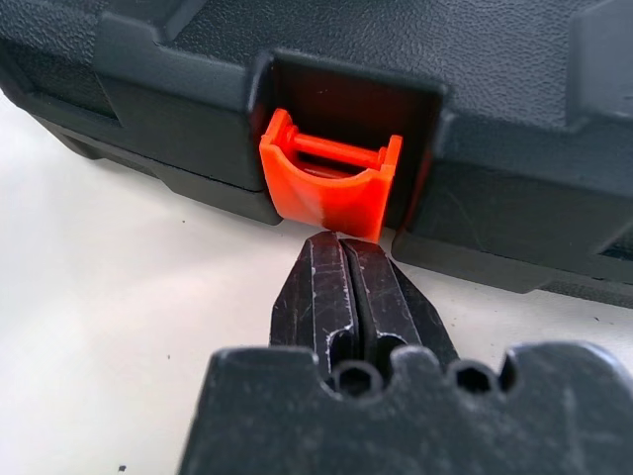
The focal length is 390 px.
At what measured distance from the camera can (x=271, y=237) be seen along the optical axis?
0.119 m

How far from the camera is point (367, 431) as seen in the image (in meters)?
0.042

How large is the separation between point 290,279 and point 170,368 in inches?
2.12

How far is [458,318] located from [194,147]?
7.7cm

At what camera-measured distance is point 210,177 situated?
0.093m

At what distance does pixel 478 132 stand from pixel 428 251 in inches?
1.32

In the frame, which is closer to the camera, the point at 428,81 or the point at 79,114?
the point at 428,81

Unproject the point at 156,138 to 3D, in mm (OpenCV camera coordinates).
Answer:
(-33, -20, 83)

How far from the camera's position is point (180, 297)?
11.5cm

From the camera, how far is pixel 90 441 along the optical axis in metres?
0.100

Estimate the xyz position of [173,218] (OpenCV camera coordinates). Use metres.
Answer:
(-0.045, -0.005, 0.128)

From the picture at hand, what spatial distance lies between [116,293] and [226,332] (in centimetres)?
3.8

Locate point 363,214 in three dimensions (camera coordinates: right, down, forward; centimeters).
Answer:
(1.0, -0.4, 7.8)

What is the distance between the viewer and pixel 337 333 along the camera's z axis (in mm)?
60

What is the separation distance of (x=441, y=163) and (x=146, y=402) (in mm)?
95

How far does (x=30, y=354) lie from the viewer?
11.1cm

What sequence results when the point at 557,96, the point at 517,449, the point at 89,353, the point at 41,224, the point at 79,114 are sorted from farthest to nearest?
the point at 41,224 > the point at 89,353 > the point at 79,114 > the point at 557,96 > the point at 517,449

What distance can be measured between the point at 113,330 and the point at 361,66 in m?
0.099

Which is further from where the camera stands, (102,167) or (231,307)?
(102,167)

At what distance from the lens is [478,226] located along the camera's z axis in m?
0.074

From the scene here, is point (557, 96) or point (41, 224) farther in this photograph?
point (41, 224)

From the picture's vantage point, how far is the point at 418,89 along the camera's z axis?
0.063 meters

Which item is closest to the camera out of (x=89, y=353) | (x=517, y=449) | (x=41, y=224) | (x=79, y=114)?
(x=517, y=449)
